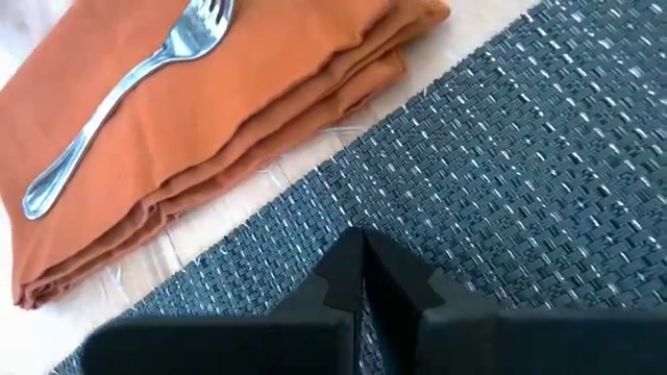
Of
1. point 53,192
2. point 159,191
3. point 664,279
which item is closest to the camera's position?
point 664,279

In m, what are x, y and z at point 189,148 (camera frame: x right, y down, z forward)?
(-0.055, -0.015, 0.130)

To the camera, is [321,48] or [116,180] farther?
[116,180]

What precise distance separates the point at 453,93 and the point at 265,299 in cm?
9.5

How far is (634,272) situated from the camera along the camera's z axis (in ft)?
0.28

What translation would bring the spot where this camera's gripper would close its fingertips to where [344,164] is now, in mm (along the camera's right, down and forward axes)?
(-6, -26, 8)

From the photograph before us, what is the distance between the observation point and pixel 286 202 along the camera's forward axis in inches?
4.87

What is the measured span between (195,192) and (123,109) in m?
0.05

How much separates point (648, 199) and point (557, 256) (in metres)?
0.03

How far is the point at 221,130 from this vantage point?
12.4 centimetres

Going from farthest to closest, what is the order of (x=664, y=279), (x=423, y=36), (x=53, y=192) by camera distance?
1. (x=53, y=192)
2. (x=423, y=36)
3. (x=664, y=279)

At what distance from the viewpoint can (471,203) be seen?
0.330 ft

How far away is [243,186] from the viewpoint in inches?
5.28

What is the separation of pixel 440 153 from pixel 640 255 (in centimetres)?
5.6

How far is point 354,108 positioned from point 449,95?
31mm

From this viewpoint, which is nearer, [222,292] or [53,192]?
[222,292]

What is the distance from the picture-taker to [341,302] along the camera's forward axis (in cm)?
6.1

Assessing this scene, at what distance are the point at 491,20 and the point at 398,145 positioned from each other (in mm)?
47

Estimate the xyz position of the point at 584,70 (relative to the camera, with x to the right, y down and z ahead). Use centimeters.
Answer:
(6.9, -3.2, 9.2)

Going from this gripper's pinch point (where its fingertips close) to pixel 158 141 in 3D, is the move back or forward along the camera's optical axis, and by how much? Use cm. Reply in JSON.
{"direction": "forward", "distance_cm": 2.8}

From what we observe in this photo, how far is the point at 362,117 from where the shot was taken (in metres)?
0.12

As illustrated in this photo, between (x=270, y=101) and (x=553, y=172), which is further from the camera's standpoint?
(x=270, y=101)

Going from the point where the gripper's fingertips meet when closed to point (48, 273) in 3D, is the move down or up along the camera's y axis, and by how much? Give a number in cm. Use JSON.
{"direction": "down", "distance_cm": 2.3}

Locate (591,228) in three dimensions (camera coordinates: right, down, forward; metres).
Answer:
(0.069, 0.011, 0.089)

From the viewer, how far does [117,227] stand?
0.15 m

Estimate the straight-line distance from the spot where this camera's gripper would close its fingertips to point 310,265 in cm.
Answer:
2.1

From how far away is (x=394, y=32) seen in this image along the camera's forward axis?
104 millimetres
